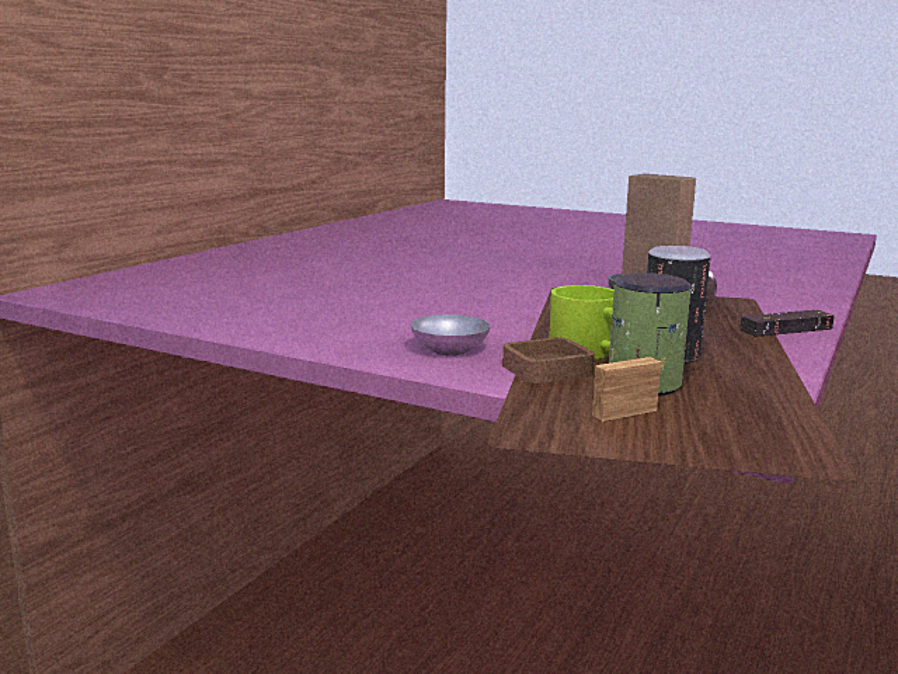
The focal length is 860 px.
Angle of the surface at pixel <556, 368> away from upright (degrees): 0
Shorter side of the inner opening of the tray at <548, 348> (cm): 6.0
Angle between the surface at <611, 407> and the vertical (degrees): 0
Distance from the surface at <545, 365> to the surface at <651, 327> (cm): 11.7
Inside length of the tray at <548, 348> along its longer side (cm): 6.8
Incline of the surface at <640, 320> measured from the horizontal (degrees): 90
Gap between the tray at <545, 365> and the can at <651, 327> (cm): 1.9
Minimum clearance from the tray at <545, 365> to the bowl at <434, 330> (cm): 3.0
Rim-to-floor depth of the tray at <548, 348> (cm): 1.6
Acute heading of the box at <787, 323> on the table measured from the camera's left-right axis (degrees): 19
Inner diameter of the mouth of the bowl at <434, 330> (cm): 8.8
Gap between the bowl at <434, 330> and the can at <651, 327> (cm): 14.5
